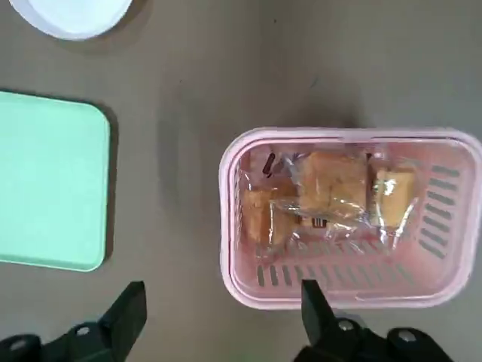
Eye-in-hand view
Operator: In standard image coordinates, is the x value of the emptied small pink basket seen at (427, 271) greater than half the image width?
Robot: yes
Operator: After the wrist spins the camera 180 degrees about its viewing axis, where does the emptied small pink basket seen at (427, 271) appear, right or left?
Robot: left
